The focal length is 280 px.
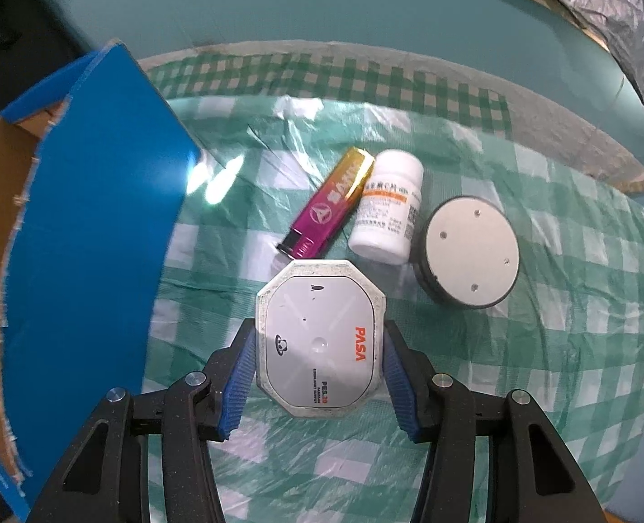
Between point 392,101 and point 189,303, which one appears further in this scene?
point 392,101

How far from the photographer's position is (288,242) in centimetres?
14.9

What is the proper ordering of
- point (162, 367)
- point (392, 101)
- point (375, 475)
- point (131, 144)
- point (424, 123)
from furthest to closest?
point (392, 101), point (424, 123), point (162, 367), point (375, 475), point (131, 144)

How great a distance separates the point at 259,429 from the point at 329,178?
152 millimetres

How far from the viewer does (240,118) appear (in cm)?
18.1

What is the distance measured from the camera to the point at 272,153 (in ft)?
0.566

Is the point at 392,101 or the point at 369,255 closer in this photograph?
the point at 369,255

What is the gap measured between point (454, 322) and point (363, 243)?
0.073 meters

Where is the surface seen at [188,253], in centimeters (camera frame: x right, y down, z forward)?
(-8.4, -0.5, 16.2)

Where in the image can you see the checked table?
(556, 371)

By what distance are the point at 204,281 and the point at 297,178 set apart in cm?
8.5

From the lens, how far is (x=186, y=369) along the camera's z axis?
0.483 ft

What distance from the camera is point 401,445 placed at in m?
0.131

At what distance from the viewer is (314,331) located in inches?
4.35

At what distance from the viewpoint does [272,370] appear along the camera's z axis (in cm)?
10.8

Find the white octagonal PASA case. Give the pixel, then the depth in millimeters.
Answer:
(319, 341), 110 millimeters

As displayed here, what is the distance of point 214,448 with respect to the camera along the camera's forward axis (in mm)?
135

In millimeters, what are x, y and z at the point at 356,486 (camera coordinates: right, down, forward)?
(21, 135, 126)

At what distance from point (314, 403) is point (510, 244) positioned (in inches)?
4.92
